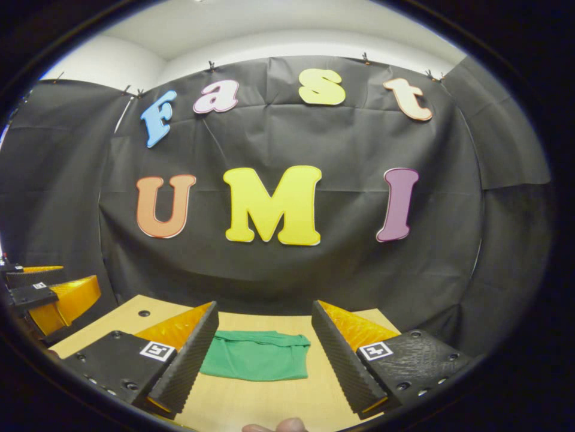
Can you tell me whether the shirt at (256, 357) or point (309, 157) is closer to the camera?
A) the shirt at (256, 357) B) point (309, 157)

A) the shirt at (256, 357)

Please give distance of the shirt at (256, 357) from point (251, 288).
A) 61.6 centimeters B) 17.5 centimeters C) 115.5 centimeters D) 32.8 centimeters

D) 32.8 centimeters

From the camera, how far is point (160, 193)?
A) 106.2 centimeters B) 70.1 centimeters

B) 70.1 centimeters

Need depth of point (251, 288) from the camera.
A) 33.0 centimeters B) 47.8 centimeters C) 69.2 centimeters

C) 69.2 centimeters

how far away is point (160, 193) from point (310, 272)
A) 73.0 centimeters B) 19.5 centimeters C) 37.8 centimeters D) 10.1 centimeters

A) 73.0 centimeters

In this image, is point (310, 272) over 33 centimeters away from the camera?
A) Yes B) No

A) Yes

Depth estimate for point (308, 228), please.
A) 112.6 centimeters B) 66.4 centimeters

B) 66.4 centimeters

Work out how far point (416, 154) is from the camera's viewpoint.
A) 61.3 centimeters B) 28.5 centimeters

A) 61.3 centimeters

